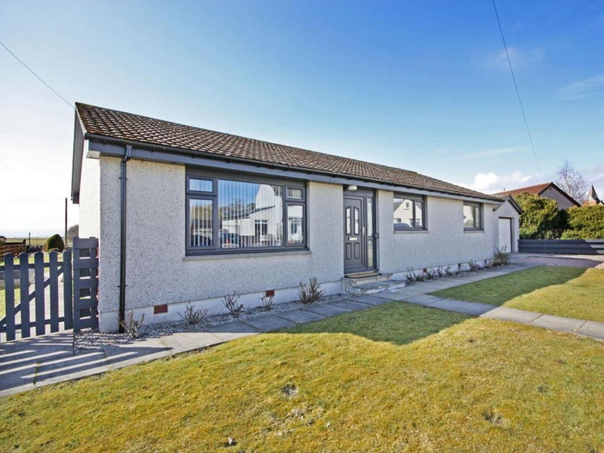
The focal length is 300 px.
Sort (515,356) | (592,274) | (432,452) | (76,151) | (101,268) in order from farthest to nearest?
(592,274)
(76,151)
(101,268)
(515,356)
(432,452)

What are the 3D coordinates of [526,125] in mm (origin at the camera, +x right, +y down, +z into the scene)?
(11369, -5135, 15063)

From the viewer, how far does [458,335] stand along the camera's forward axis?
16.5ft

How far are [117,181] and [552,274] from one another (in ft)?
51.2

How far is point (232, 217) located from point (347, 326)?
357 cm

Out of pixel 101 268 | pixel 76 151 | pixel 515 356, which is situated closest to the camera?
pixel 515 356

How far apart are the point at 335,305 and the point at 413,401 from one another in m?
4.38

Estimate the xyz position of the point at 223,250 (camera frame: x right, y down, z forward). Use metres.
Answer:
(-1.81, 0.55, 6.83)

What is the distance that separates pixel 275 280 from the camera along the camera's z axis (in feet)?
24.8

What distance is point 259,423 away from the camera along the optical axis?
2.74 m

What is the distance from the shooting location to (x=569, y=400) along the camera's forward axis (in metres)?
3.05

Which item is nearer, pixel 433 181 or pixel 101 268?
pixel 101 268

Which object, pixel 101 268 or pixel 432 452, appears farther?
pixel 101 268

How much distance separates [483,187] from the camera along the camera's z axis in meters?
52.6

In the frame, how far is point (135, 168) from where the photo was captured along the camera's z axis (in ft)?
18.9

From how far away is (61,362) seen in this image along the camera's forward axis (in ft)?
13.8

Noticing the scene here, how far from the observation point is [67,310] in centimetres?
553

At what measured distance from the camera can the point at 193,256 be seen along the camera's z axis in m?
6.34

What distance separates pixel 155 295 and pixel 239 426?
3.97 meters

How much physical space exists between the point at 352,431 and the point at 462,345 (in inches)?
111

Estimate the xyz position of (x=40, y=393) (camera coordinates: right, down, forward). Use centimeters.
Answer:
(-297, 190, 338)

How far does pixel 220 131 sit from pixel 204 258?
5822 millimetres
